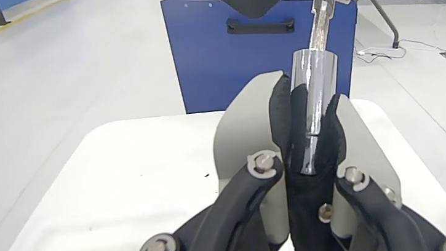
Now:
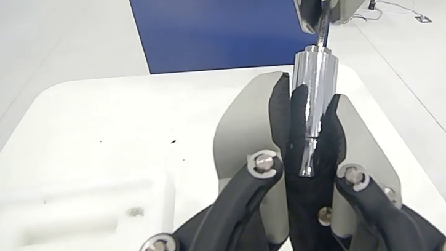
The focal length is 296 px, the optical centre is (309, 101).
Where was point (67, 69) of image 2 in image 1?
[109, 112]
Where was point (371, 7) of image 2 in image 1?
[395, 46]
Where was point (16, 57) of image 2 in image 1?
[65, 102]
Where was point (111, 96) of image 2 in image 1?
[151, 134]
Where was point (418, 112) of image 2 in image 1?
out of view
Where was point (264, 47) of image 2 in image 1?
hidden
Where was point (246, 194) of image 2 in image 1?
on the gripper
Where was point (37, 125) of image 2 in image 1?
[85, 161]
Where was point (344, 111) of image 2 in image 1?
moved
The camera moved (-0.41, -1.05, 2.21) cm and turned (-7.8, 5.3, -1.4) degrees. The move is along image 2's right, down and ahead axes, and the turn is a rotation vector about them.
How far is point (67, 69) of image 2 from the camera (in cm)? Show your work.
Match in image 1: (109, 112)
Lens distortion: too large to triangulate
Depth by eye ≈ 154.8 cm
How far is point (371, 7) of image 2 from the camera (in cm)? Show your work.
Match in image 1: (395, 46)
Lens distortion: small
Without the rotation = (395, 46) rotated by (7.8, -5.3, 1.4) degrees = (370, 7)
Shift in x = 370 − 371 = -1 px, too small to triangulate
Depth by eye ≈ 264.3 cm
